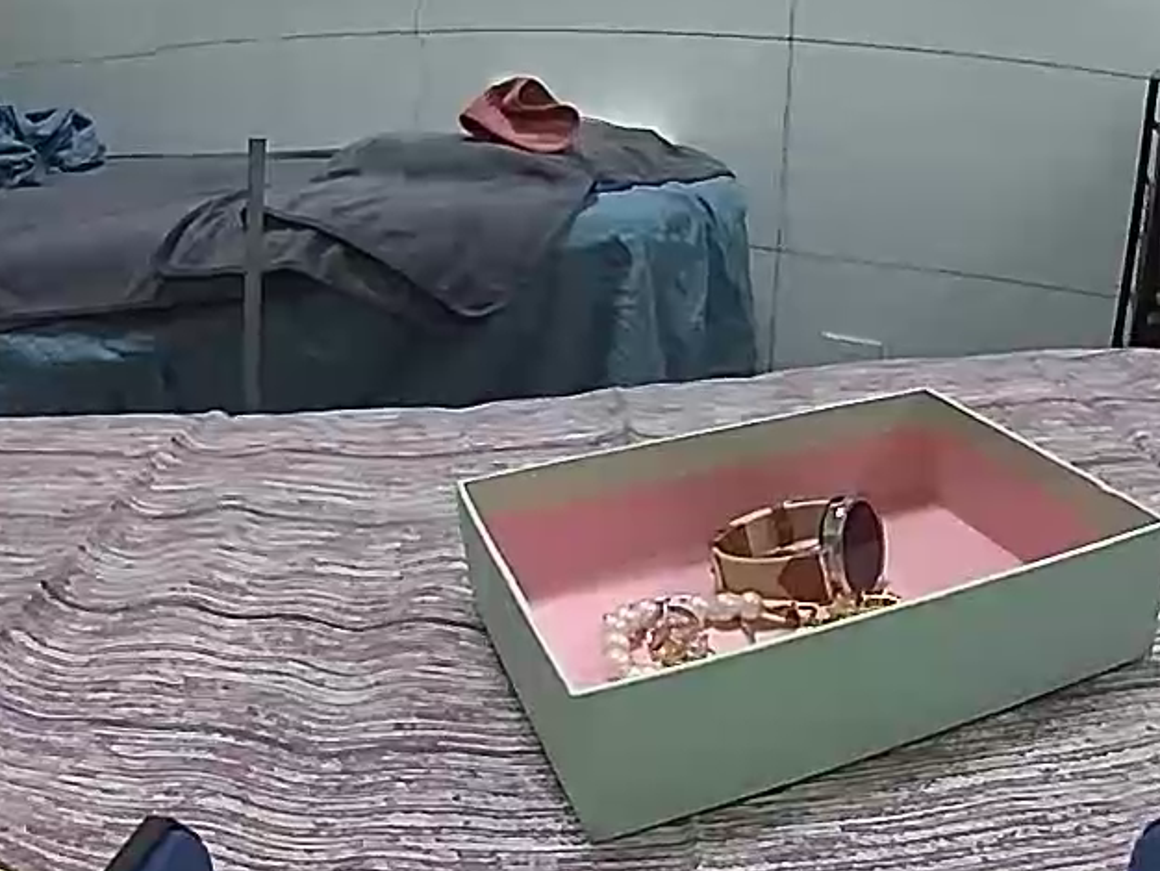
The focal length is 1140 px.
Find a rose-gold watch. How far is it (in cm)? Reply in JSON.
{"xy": [827, 530], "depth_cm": 39.0}
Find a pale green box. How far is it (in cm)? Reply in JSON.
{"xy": [795, 706], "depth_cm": 30.4}
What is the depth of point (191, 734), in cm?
32.9
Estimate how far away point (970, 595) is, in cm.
31.4
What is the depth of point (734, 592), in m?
0.41
